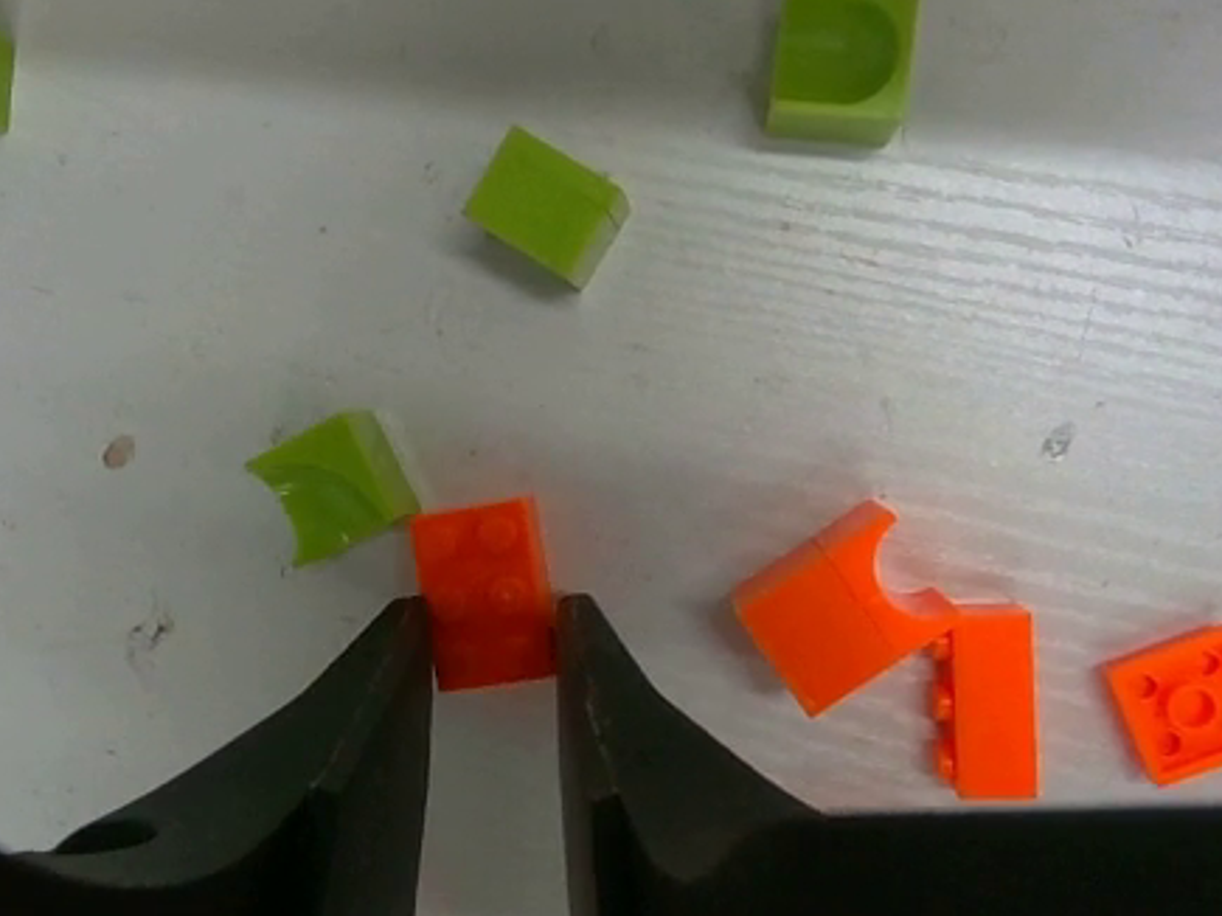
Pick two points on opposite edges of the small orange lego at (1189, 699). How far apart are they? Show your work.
Physical span ≈ 1.7 cm
Edge pixels: (1168, 642), (1216, 769)
Apparent span = √((1216 - 1168)² + (769 - 642)²) = 136 px
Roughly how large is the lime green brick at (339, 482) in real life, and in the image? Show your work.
Physical span ≈ 1.7 cm
Edge pixels: (284, 511), (395, 455)
Apparent span = √((395 - 284)² + (511 - 455)²) = 124 px
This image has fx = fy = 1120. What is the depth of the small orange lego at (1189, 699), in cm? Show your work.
Depth = focal length · physical span / apparent span = 1120 · 1.7 / 136 = 14.0 cm
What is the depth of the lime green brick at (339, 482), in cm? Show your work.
Depth = focal length · physical span / apparent span = 1120 · 1.7 / 124 = 15.4 cm
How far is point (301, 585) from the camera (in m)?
0.16
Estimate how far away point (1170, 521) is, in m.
0.14
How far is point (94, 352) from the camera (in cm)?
16.1
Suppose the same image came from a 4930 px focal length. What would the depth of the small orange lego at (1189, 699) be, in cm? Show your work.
Depth = focal length · physical span / apparent span = 4930 · 1.7 / 136 = 61.6 cm
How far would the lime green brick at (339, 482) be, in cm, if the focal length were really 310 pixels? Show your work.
Depth = focal length · physical span / apparent span = 310 · 1.7 / 124 = 4.2 cm
